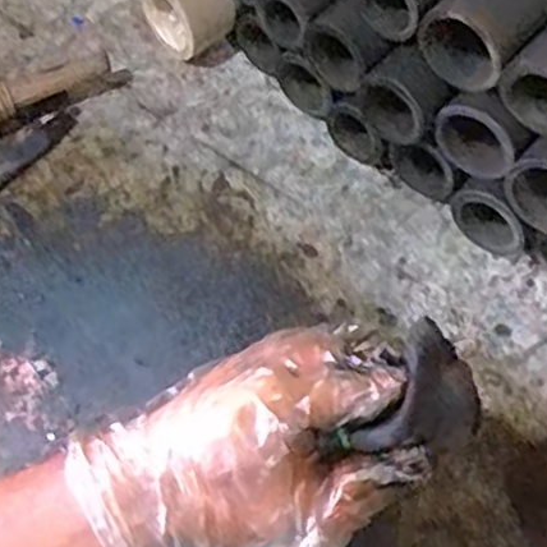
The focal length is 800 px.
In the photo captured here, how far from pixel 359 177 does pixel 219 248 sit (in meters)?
0.119

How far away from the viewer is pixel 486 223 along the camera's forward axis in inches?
21.49

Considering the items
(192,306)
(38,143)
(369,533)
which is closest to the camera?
(369,533)

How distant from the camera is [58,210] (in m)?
0.569

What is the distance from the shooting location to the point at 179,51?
2.111 feet

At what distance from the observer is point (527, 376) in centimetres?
51.5

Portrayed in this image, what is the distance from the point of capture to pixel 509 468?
486 millimetres

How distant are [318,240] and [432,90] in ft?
0.416

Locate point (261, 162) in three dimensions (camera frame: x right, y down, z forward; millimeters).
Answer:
(-10, -83, 594)

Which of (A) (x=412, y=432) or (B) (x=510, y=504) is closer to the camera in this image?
(A) (x=412, y=432)

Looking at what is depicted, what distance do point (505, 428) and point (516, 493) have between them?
0.037 metres

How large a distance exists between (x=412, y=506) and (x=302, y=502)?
0.104 metres

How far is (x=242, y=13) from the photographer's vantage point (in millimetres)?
625

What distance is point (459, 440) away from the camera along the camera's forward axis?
1.237 feet

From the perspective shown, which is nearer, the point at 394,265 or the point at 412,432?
the point at 412,432

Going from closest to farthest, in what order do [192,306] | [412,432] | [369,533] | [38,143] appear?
[412,432] < [369,533] < [192,306] < [38,143]

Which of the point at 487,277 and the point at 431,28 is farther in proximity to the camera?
the point at 487,277

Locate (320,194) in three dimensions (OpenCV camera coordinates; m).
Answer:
(0.033, -0.058, 0.580)

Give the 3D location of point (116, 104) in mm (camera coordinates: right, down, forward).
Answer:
(-125, -136, 622)

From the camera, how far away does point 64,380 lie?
0.507m

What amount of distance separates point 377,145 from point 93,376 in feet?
0.841

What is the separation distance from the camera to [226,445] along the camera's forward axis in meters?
0.362

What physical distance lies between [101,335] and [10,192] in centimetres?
13.4
